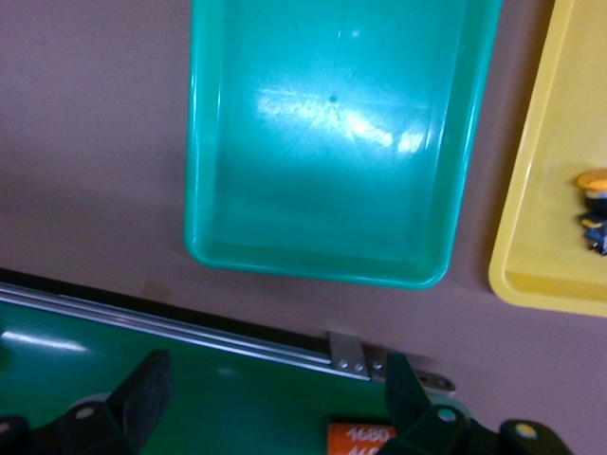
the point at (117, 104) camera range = 344 millimeters
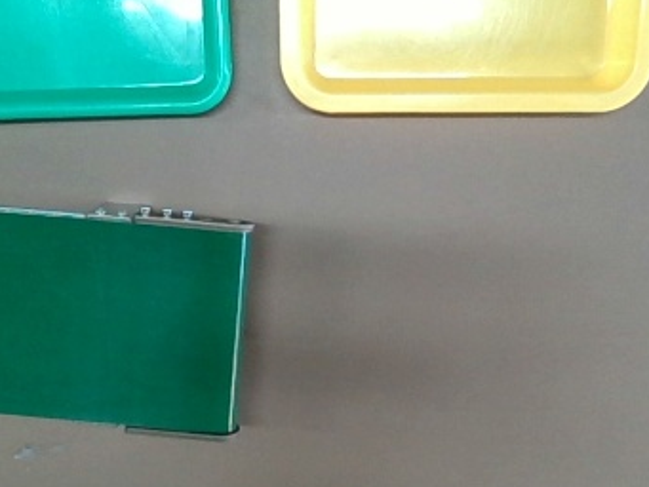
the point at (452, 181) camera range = 565 millimeters
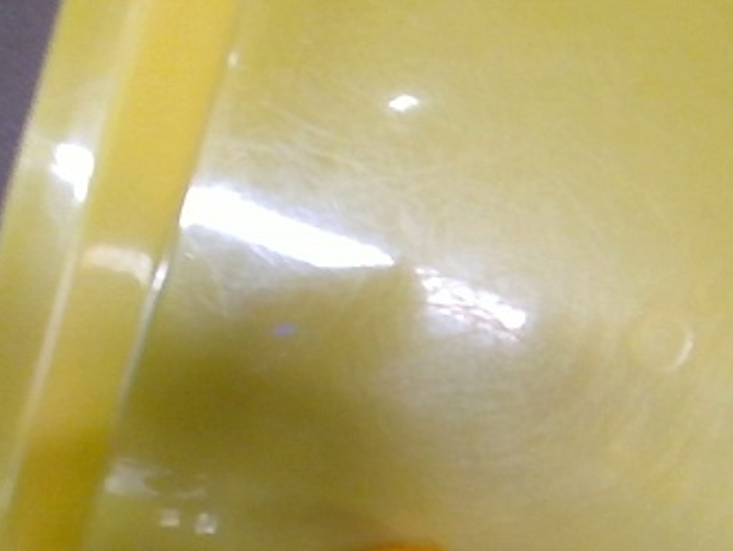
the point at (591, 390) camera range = 185 millimeters
